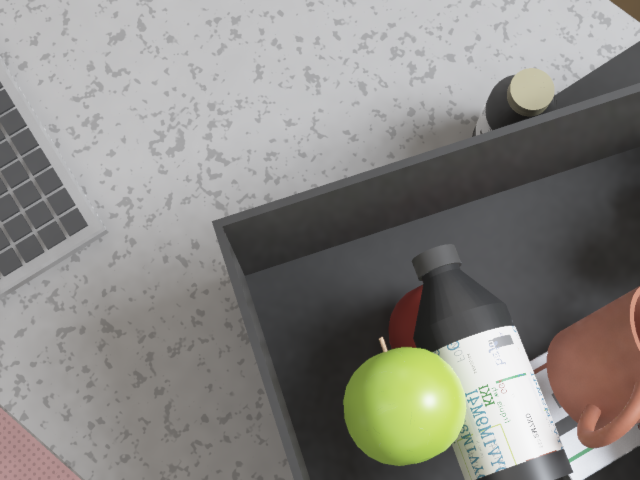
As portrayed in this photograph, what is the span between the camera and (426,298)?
62.6 cm

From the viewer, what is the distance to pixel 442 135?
2.550 feet

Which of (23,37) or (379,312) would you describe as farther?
(23,37)

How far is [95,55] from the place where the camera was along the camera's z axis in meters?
0.793

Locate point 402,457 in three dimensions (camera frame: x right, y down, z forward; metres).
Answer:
(0.047, 0.123, 0.557)

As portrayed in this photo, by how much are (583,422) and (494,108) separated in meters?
0.229

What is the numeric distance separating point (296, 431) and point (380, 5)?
347 mm

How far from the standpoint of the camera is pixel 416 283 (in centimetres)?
74.7

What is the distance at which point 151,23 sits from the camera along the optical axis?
0.799 m

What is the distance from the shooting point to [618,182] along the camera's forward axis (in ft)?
2.504

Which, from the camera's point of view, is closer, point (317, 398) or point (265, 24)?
point (317, 398)

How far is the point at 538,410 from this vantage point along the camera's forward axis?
1.943ft

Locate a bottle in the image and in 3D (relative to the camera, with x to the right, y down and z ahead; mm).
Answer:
[487, 375], at (101, 81, 591)

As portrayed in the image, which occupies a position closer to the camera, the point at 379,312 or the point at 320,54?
the point at 379,312

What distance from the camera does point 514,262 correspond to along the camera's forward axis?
75.0cm

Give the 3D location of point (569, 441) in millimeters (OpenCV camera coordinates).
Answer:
(176, 142, 696)

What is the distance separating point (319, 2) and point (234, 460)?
0.370 m

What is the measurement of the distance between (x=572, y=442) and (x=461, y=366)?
5.96 inches
